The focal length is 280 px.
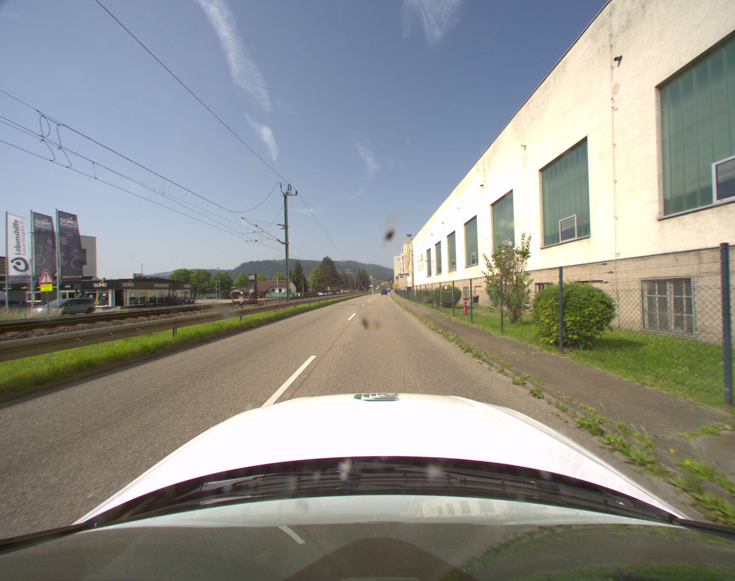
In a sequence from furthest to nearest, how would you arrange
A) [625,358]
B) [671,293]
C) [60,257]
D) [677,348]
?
[60,257], [671,293], [677,348], [625,358]

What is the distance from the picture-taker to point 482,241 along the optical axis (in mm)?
21088

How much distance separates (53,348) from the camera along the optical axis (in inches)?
194

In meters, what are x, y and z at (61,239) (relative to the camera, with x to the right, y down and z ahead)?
(-26.62, -4.20, 23.52)

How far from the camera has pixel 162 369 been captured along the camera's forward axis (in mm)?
5450

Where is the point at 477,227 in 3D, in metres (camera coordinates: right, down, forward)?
(8.37, -4.81, 21.85)

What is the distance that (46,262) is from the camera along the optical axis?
24.1 meters

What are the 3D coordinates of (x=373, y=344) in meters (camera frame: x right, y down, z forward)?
(0.01, 1.56, 7.79)

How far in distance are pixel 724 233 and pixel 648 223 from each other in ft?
6.36

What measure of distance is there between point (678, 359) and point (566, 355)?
1648 millimetres

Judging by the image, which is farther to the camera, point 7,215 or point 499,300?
point 7,215

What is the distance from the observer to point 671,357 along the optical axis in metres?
5.19

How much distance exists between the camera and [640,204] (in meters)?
8.79

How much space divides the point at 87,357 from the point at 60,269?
2761 cm

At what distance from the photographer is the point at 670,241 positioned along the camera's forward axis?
796 centimetres

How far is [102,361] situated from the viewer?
5.39 meters

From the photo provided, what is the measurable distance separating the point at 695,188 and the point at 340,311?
1699cm

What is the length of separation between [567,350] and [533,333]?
3.23 ft

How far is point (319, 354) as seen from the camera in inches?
260

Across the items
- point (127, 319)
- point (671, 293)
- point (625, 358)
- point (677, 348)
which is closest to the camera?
point (625, 358)

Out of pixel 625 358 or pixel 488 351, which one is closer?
pixel 625 358

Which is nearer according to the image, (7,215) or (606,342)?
(606,342)

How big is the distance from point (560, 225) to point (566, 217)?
0.44 metres
